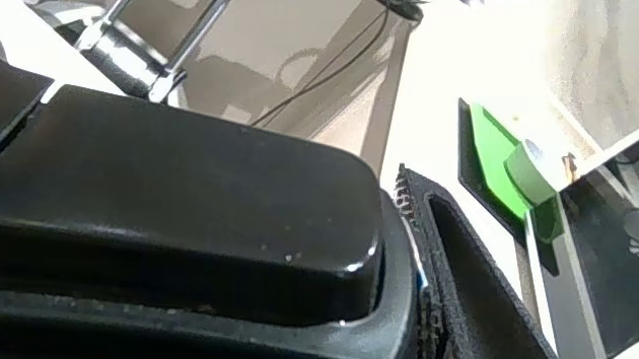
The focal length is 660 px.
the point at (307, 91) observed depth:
1.5m
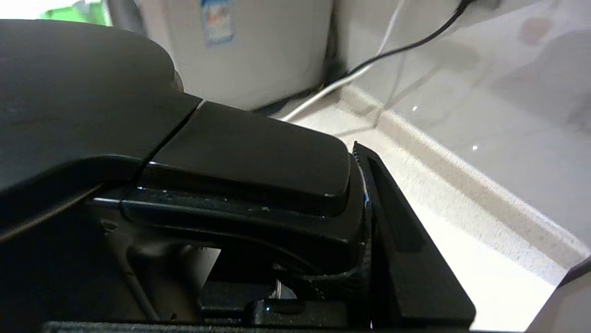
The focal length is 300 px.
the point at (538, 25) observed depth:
0.4m
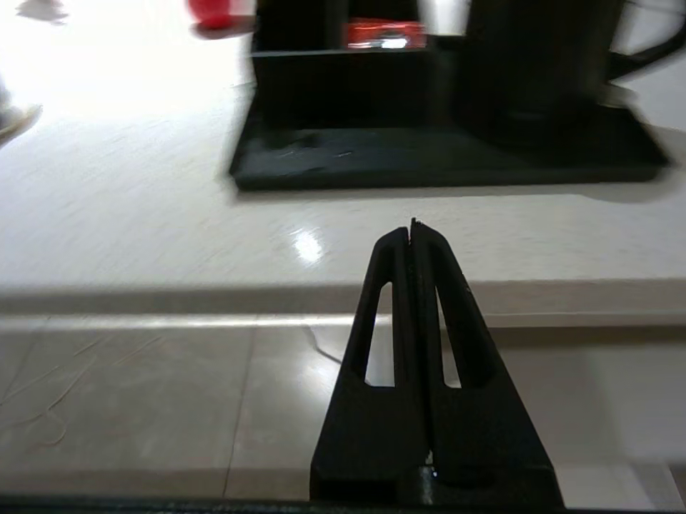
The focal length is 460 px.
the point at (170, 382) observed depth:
1.2m
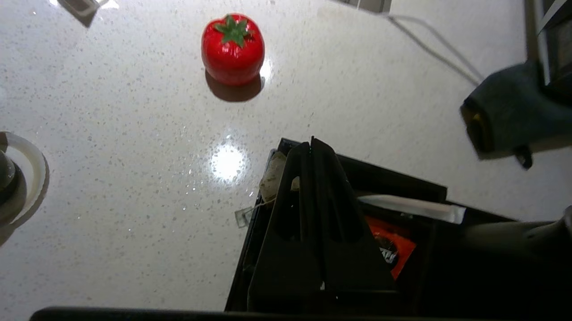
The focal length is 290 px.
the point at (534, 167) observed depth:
0.4m
